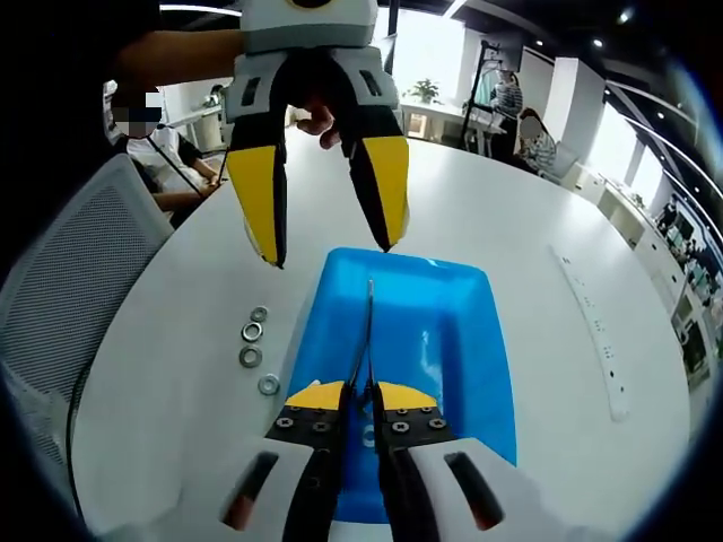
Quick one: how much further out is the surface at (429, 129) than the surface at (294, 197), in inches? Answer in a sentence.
Depth difference is 88.3 in.
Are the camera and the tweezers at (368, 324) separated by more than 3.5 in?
yep
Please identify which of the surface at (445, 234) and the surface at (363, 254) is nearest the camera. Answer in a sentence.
The surface at (363, 254) is the nearer one.
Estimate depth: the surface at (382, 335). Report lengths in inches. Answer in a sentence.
It's roughly 7.3 in from the lens.
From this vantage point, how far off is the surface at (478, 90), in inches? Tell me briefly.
Close to 46.7 in.
